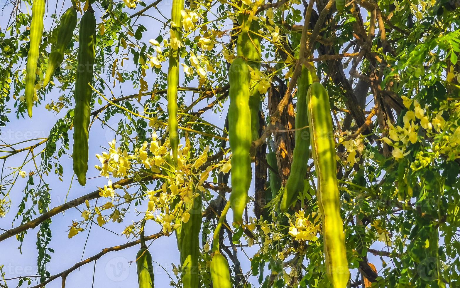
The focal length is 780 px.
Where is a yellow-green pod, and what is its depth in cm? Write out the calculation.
Position in the image: (83, 95)
Edge pixels: (79, 182), (90, 8)
Span in the image = sqrt((90 - 79)^2 + (182 - 8)^2) = 174 px
Physical span: about 29.0 cm
Depth = focal length * physical span / span in the image = 780 * 29.0 / 174 = 130.0 cm
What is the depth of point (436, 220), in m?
1.248
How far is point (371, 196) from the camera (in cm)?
137.8
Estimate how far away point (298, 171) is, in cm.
121.4
